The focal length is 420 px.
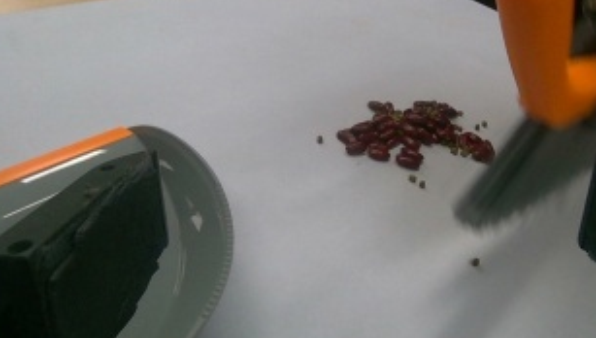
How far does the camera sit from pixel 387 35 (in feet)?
1.443

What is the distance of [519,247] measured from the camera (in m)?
0.246

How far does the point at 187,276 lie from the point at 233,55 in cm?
21.8

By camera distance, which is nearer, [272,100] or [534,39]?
[534,39]

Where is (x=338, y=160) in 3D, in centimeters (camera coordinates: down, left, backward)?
(-0.6, -2.7, -27.9)

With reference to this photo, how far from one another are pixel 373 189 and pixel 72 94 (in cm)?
20.7

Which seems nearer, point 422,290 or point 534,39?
point 534,39

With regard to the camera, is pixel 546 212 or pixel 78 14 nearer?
pixel 546 212

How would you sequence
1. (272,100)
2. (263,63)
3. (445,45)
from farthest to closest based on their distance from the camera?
(445,45)
(263,63)
(272,100)

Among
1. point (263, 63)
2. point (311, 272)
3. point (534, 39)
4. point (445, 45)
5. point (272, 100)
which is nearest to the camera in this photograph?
point (534, 39)

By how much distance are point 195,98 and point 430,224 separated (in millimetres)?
182

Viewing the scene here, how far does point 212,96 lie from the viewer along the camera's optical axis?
0.309m

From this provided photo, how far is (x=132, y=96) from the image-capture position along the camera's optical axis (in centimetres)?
29.4

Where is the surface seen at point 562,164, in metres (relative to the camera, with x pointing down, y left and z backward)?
(-0.002, -0.124, -0.189)

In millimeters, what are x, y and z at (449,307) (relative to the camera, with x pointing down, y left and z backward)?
(70, -76, -209)

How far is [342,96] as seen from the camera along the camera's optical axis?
1.106ft

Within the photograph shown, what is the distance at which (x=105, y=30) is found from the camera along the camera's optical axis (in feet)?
1.162

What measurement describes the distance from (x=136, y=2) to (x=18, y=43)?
117mm

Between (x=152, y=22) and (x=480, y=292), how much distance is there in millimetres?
337

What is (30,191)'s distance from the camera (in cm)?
21.5

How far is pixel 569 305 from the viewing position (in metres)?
0.220

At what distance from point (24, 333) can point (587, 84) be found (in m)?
0.197

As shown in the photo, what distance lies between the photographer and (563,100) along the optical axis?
153 millimetres
